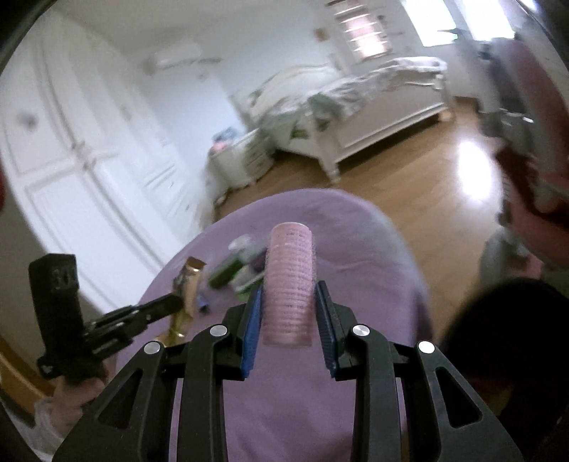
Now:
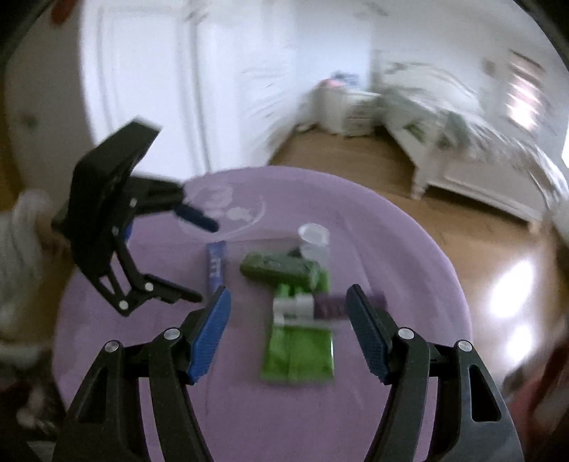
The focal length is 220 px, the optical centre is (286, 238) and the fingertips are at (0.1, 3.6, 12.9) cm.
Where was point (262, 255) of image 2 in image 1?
[216, 271]
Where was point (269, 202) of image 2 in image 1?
[212, 249]
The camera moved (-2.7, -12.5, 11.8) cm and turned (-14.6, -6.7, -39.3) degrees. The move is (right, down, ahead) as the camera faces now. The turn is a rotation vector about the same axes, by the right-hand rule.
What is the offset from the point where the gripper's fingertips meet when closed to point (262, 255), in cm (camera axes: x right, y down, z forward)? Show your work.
Match in image 1: (216, 271)
Lens distortion: small
With the camera's turn undone = (216, 271) rotated by (14.6, 6.7, 39.3) degrees = (254, 176)
Parallax in y = 176 - 255 = -79 px
Pixels from centre = 176 - 238 = -62 px
Depth = (focal length * move down - pixels from centre * move ahead) / parallax = (220 * (-12.5) - (-62) * 11.8) / (-79) = (-2750 - (-731.6)) / (-79) = -2018.4 / (-79) = 25.5 cm
Right of the camera = (x - centre x) * depth / focal length = (262 - 286) * 25.5 / 220 = -2.8 cm
Down from the camera = (y - centre y) * depth / focal length = (255 - 238) * 25.5 / 220 = 2.0 cm
Offset = (right, down, depth) - fingertips = (-2.8, 2.0, 25.5) - (0.1, 3.6, 12.9) = (-2.9, -1.6, 12.6) cm
If I closed now, would that point be between the fingertips? no
